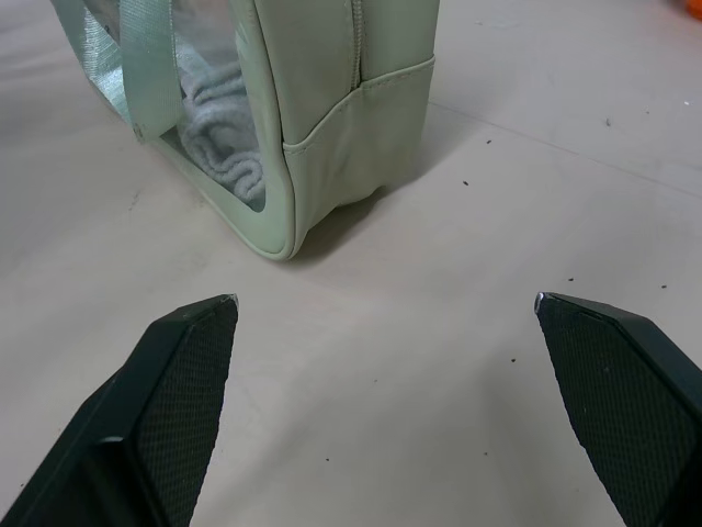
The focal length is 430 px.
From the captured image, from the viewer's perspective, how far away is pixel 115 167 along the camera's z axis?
0.878ft

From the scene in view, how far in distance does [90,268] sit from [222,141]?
3.65 inches

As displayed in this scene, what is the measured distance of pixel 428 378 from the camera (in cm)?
16.9

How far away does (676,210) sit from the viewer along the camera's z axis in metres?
0.23

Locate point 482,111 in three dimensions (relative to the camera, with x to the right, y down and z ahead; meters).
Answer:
(0.090, -0.100, 0.284)

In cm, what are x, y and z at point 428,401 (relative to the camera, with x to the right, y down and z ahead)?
(3.1, 5.2, 16.2)

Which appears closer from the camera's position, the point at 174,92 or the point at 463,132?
the point at 174,92

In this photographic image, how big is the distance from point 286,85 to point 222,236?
0.334 feet

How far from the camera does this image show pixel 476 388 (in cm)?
16.2

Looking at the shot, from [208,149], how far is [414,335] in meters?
0.14

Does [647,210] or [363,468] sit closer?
[363,468]

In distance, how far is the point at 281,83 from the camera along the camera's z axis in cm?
14.7

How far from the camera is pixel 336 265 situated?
210 millimetres

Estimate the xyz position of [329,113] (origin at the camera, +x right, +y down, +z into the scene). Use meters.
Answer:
(-0.006, -0.058, 0.168)

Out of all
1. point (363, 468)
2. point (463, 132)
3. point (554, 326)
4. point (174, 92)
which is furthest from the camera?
point (463, 132)

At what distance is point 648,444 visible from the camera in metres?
0.07

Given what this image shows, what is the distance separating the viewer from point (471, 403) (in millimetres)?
157

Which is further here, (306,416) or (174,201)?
(174,201)

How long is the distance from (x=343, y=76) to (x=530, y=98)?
0.18m

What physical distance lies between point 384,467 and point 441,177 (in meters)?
0.16

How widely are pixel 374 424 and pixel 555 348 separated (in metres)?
0.08

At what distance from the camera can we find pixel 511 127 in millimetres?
273

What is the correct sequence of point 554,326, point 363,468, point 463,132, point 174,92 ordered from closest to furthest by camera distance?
point 554,326
point 363,468
point 174,92
point 463,132
